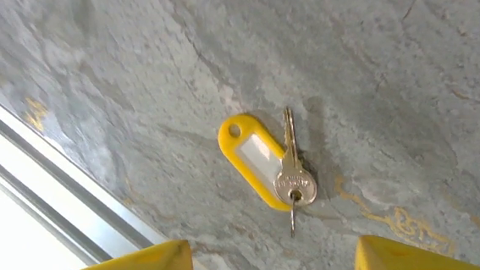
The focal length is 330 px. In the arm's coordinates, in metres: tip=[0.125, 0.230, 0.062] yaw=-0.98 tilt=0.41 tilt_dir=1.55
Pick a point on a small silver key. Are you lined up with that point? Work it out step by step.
Small silver key: pixel (296, 188)
Going straight down, the gripper lands at: (310, 192)
Offset right in the image ≈ -0.005 m
Offset up in the image ≈ 0.001 m
Image right, in the arm's axes = (cos(yaw), sin(yaw)) = (cos(-0.98), sin(-0.98)) = (0.557, -0.830)
Image up, in the arm's axes = (-sin(yaw), cos(yaw)) = (0.830, 0.557)
Move = offset right × image right + offset up × image up = -0.005 × (0.557, -0.830) + 0.001 × (0.830, 0.557) = (-0.002, 0.005) m
Goal = tip + move = (0.125, 0.230) + (-0.002, 0.005) = (0.123, 0.235) m
Distance to move = √((-0.002)² + 0.005²) = 0.005 m
Lined up (within 0.02 m)? 0.005 < 0.02, so yes
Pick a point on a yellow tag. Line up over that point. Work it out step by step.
Yellow tag: pixel (253, 151)
Going straight down, the gripper lands at: (310, 192)
Offset right in the image ≈ -0.025 m
Offset up in the image ≈ 0.014 m
Image right, in the arm's axes = (cos(yaw), sin(yaw)) = (cos(-0.98), sin(-0.98)) = (0.557, -0.830)
Image up, in the arm's axes = (-sin(yaw), cos(yaw)) = (0.830, 0.557)
Move = offset right × image right + offset up × image up = -0.025 × (0.557, -0.830) + 0.014 × (0.830, 0.557) = (-0.002, 0.029) m
Goal = tip + move = (0.125, 0.230) + (-0.002, 0.029) = (0.123, 0.259) m
Distance to move = √((-0.002)² + 0.029²) = 0.029 m
Lined up already (within 0.02 m)? 0.029 ≥ 0.02, so no
